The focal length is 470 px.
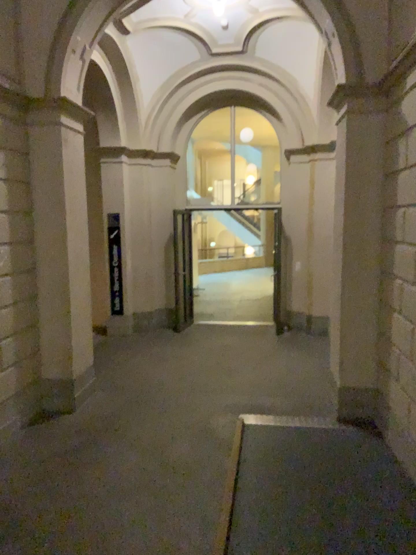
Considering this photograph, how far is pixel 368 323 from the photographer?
4.36 m

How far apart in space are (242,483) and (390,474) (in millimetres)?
1076

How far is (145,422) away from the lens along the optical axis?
448 cm

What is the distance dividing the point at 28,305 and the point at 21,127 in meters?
1.67

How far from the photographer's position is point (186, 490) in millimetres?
3355

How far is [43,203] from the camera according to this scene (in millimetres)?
4512

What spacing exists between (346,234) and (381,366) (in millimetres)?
1230

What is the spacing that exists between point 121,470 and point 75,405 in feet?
4.60

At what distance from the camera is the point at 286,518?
9.06 ft

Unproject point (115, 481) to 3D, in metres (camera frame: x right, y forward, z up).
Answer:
(-0.70, 3.48, -1.53)

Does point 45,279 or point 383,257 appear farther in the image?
point 45,279

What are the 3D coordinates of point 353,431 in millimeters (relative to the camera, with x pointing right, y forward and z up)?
(1298, 4195, -1399)

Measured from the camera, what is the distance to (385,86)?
384 centimetres

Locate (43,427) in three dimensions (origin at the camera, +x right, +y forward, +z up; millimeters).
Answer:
(-1548, 4359, -1413)

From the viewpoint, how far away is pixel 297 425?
14.4ft

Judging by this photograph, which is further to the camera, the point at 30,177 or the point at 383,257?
the point at 30,177

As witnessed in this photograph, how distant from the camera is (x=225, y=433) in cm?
425

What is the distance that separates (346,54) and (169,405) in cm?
383

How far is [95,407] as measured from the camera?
480 cm

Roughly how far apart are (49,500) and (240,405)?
2209mm
